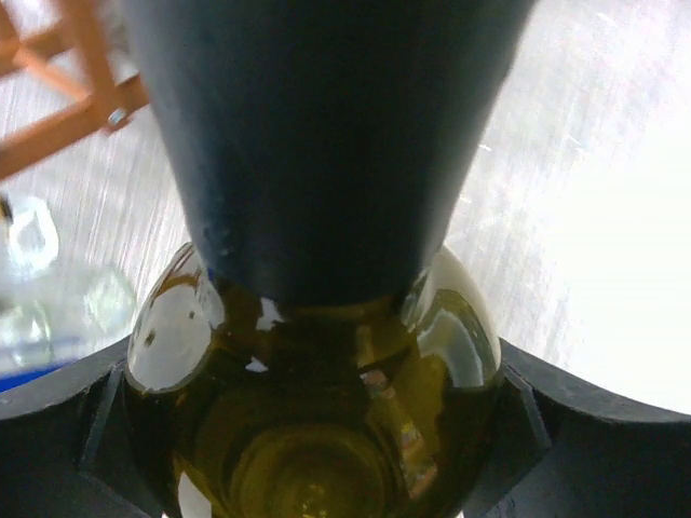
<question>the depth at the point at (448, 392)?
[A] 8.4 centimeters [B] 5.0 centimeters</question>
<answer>[A] 8.4 centimeters</answer>
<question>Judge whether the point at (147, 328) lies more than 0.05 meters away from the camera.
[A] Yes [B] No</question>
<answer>[A] Yes</answer>
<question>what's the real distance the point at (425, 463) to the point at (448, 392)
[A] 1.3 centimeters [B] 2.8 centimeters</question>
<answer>[A] 1.3 centimeters</answer>
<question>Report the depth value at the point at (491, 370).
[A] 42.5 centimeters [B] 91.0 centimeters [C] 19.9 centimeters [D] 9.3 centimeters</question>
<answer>[D] 9.3 centimeters</answer>
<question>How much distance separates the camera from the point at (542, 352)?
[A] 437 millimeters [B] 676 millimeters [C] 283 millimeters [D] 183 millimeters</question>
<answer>[C] 283 millimeters</answer>
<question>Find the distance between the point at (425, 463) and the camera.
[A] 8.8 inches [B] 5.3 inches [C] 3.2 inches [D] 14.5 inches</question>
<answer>[C] 3.2 inches</answer>
